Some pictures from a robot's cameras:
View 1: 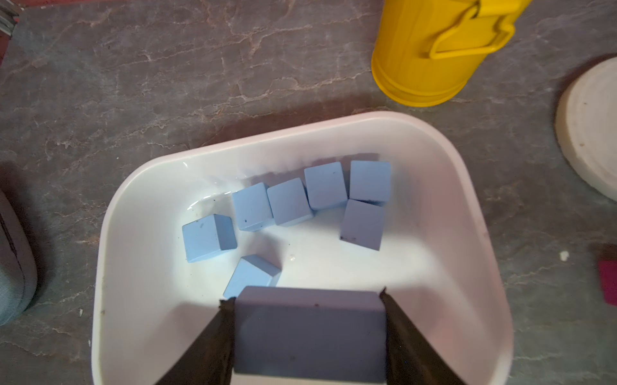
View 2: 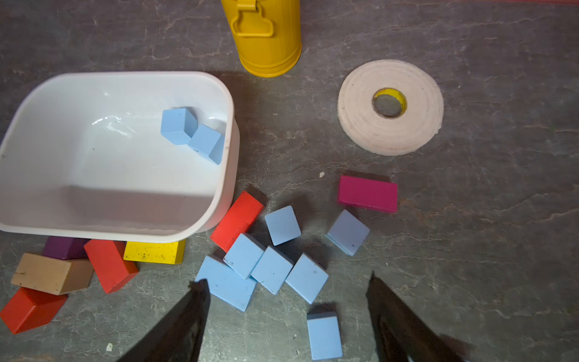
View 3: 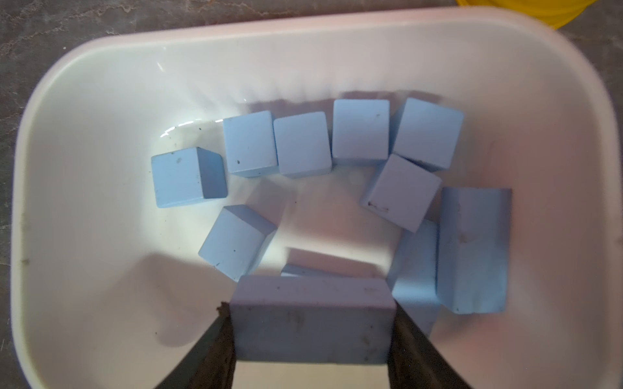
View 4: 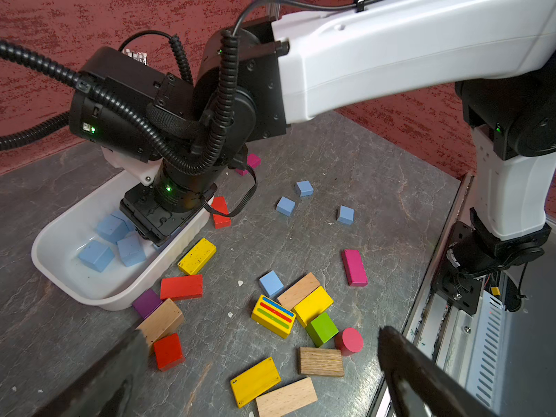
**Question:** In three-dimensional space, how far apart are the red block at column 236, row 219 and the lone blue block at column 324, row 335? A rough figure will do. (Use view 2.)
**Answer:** The estimated distance from the lone blue block at column 324, row 335 to the red block at column 236, row 219 is 13 centimetres.

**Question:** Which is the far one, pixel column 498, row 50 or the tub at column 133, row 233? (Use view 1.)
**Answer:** Comparing the tub at column 133, row 233 and pixel column 498, row 50, the more distant object is pixel column 498, row 50.

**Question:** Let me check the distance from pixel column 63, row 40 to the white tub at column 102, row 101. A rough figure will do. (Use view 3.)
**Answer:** The segment joining pixel column 63, row 40 and the white tub at column 102, row 101 has a length of 12 centimetres.

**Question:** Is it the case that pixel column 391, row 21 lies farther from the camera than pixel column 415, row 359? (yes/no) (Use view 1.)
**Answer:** yes

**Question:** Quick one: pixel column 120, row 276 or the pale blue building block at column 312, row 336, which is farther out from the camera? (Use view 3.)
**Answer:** Comparing pixel column 120, row 276 and the pale blue building block at column 312, row 336, the more distant object is pixel column 120, row 276.

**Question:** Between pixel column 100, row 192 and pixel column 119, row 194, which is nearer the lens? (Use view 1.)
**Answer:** Between pixel column 119, row 194 and pixel column 100, row 192, the lens is nearest to pixel column 119, row 194.

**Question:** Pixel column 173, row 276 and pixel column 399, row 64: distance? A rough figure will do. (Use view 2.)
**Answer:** The actual distance between pixel column 173, row 276 and pixel column 399, row 64 is close to 36 centimetres.

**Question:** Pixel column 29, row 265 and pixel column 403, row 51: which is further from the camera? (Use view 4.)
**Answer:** Of pixel column 29, row 265 and pixel column 403, row 51, the one with the larger depth is pixel column 29, row 265.

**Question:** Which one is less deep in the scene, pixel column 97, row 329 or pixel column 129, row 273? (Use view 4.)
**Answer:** From the camera's viewpoint, the closer of pixel column 97, row 329 and pixel column 129, row 273 is pixel column 97, row 329.

